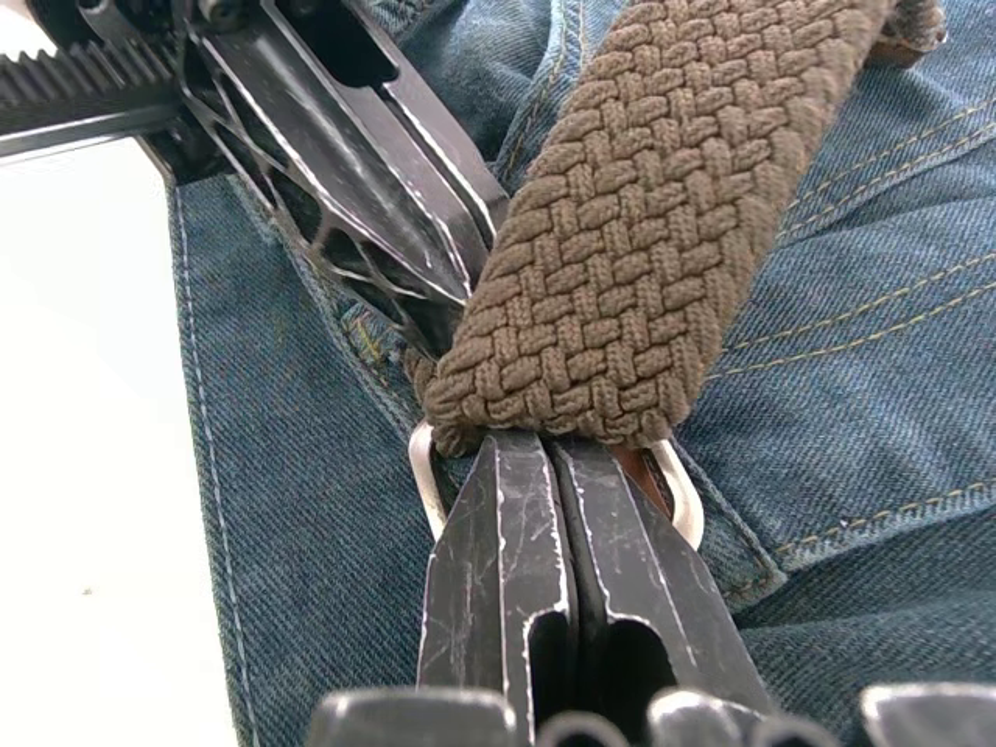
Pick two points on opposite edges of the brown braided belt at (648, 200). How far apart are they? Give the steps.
Real size ≈ 3.3 cm
Opposite edges: (549, 133), (754, 271)
Size in the image = √((754 − 549)² + (271 − 133)²) = 247 px
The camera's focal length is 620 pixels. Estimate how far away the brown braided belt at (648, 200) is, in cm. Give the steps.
Distance from the camera = focal length × real size ÷ size in the image = 620 × 3.3 ÷ 247 = 8.3 cm
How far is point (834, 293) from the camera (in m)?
0.119
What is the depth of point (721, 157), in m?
0.078
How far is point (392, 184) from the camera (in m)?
0.092
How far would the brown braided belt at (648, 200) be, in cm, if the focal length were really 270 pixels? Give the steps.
Distance from the camera = focal length × real size ÷ size in the image = 270 × 3.3 ÷ 247 = 3.6 cm
